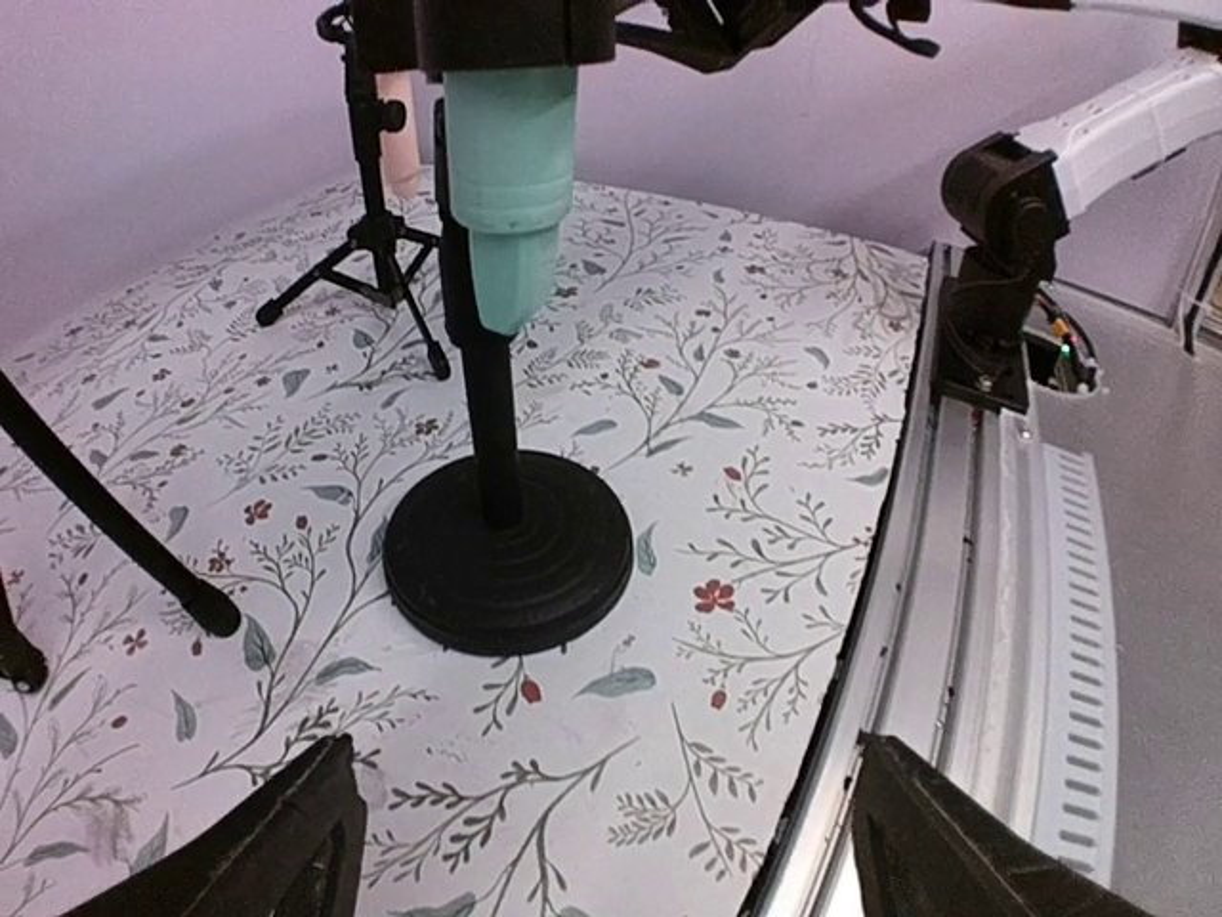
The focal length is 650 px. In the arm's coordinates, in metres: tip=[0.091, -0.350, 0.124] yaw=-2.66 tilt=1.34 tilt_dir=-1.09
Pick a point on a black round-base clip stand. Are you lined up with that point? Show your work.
Black round-base clip stand: at (506, 554)
Spot straight below the gripper: (594, 913)
Gap right in the image ~ -0.038 m
Gap up in the image ~ 0.134 m
Image right, in the arm's axes = (cos(yaw), sin(yaw)) = (cos(-2.66), sin(-2.66)) = (-0.886, -0.463)
Image up, in the arm's axes = (-sin(yaw), cos(yaw)) = (0.463, -0.886)
Move = gap right * image right + gap up * image up = -0.038 * (-0.886, -0.463) + 0.134 * (0.463, -0.886) = (0.096, -0.101) m
Target = tip + move = (0.091, -0.350) + (0.096, -0.101) = (0.187, -0.451) m
Distance to move = sqrt(0.096**2 + (-0.101)**2) = 0.139 m
Lined up (within 0.02 m)? 0.139 >= 0.02, so no
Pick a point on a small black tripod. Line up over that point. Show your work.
Small black tripod: at (375, 234)
Spot straight below the gripper: (594, 913)
Gap right in the image ~ -0.159 m
Gap up in the image ~ 0.370 m
Image right, in the arm's axes = (cos(yaw), sin(yaw)) = (cos(-2.66), sin(-2.66)) = (-0.886, -0.463)
Image up, in the arm's axes = (-sin(yaw), cos(yaw)) = (0.463, -0.886)
Move = gap right * image right + gap up * image up = -0.159 * (-0.886, -0.463) + 0.370 * (0.463, -0.886) = (0.312, -0.254) m
Target = tip + move = (0.091, -0.350) + (0.312, -0.254) = (0.403, -0.604) m
Distance to move = sqrt(0.312**2 + (-0.254)**2) = 0.402 m
Lined up to begin with (within 0.02 m)? 0.402 >= 0.02, so no
